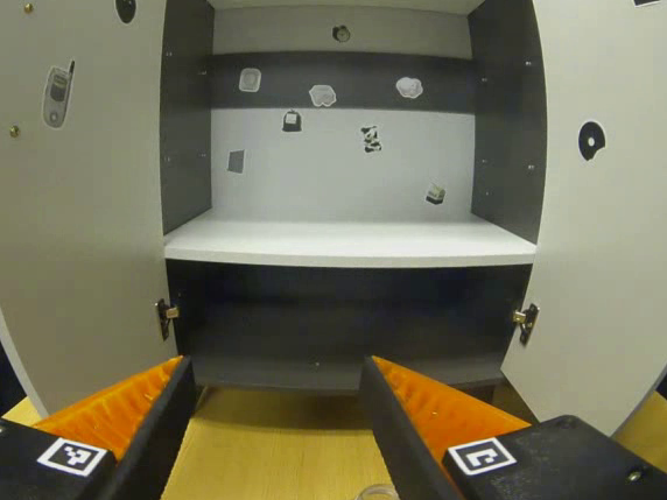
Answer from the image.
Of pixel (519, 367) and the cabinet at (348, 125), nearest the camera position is pixel (519, 367).
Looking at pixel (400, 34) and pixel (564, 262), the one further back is pixel (400, 34).
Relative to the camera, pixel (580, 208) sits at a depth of 32.0 centimeters.
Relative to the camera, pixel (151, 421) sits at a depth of 9.5 centimeters.
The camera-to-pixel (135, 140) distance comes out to 31.4 centimeters.
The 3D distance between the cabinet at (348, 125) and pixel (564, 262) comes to 44.4 centimeters.
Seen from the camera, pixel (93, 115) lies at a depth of 23.9 centimeters.
